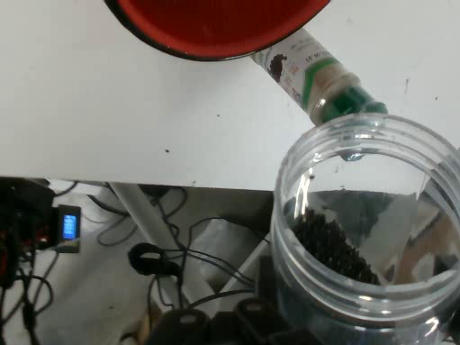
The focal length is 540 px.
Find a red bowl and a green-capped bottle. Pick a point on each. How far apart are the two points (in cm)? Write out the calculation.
Red bowl: pixel (211, 22), depth: about 26.5 cm
Green-capped bottle: pixel (323, 76), depth: about 32.2 cm
Difference in the image plane: about 6.1 cm
Depth difference = 32.2 - 26.5 = 5.7 cm
Distance = sqrt(difference in the image plane^2 + depth difference^2) = sqrt(6.1^2 + 5.7^2) = 8.3 cm
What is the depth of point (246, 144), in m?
0.440
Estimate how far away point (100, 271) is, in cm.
143.7
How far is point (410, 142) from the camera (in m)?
0.184
